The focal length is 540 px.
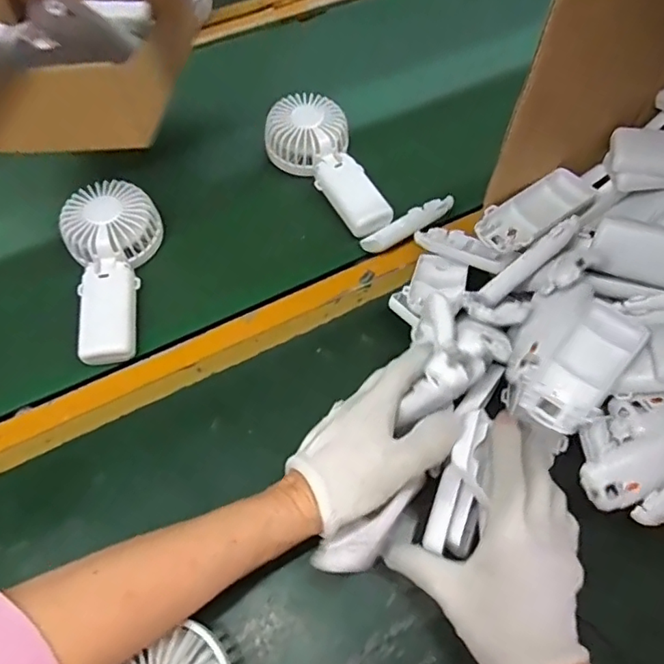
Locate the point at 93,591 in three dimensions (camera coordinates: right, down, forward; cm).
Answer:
(-12.3, 13.4, 27.8)

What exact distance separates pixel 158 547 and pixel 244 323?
221 mm

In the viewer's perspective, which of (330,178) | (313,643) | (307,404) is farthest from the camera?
(330,178)

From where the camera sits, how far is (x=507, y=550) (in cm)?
32.4

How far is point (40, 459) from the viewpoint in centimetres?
41.7

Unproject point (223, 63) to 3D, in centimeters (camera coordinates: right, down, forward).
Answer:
(-12.7, -31.4, 63.2)

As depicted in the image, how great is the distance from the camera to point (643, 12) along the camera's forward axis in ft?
1.172

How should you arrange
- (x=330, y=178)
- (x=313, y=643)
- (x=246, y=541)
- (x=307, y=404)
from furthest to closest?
(x=330, y=178), (x=307, y=404), (x=313, y=643), (x=246, y=541)

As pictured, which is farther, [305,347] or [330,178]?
[330,178]

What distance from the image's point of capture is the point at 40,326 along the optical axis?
0.476m

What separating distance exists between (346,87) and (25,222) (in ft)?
1.269

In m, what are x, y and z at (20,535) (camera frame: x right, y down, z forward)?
(-0.225, 0.147, 0.390)

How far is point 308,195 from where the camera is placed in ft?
1.822

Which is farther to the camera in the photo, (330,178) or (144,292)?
(330,178)

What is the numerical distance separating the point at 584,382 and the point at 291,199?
329 millimetres

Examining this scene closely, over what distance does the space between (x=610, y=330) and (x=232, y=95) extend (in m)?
0.457

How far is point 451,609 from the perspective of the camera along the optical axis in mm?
334

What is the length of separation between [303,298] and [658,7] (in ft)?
1.096

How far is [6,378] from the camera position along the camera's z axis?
17.86 inches

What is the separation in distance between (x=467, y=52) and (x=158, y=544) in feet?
2.117

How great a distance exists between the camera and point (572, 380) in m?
0.377

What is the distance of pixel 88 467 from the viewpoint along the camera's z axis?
41.3cm

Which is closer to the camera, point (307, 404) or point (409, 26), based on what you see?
point (307, 404)
